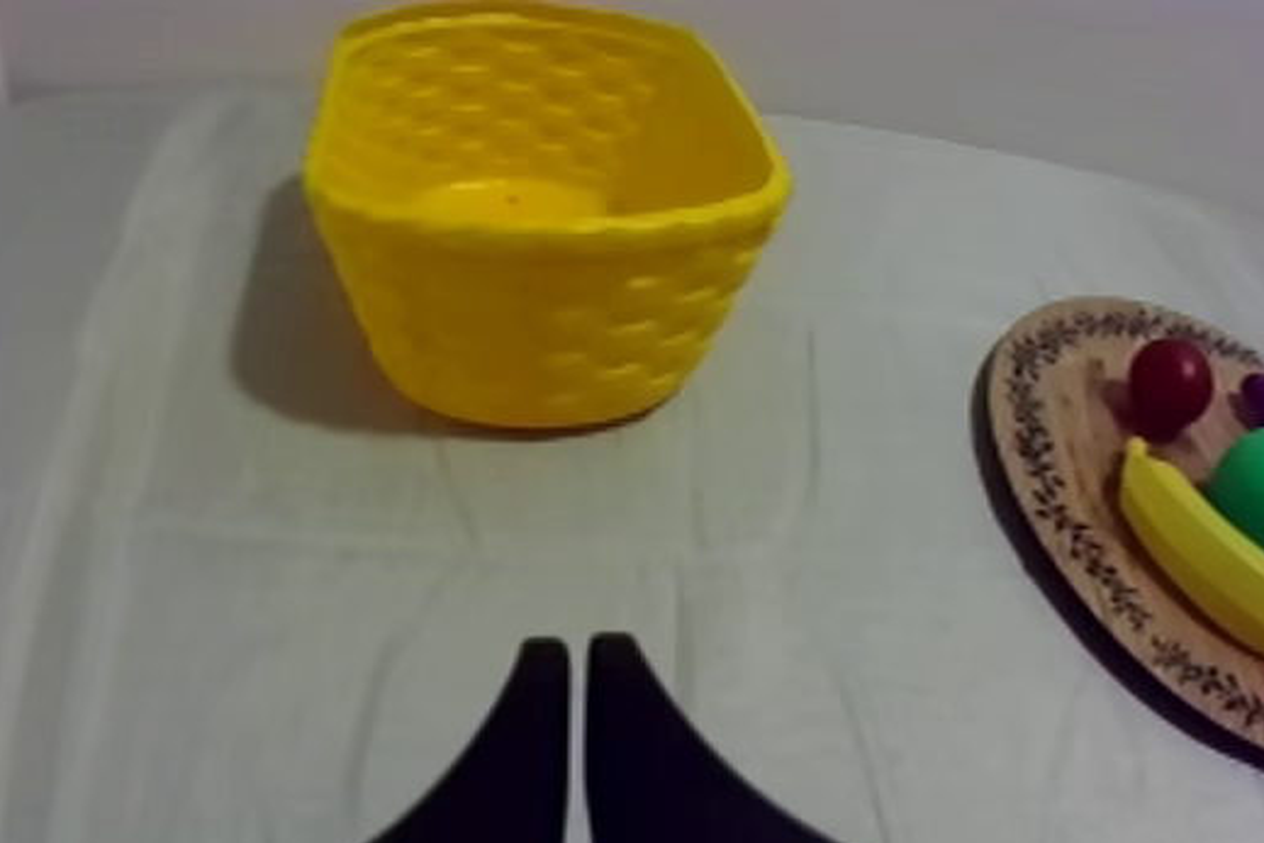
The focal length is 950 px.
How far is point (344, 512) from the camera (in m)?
0.364
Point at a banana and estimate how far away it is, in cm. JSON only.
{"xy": [1245, 590], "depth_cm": 33.3}
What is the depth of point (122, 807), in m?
0.264
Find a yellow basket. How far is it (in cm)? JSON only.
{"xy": [546, 176], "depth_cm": 53.5}
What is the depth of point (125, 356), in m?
0.415
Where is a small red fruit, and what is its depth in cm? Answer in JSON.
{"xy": [1172, 383], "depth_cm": 42.0}
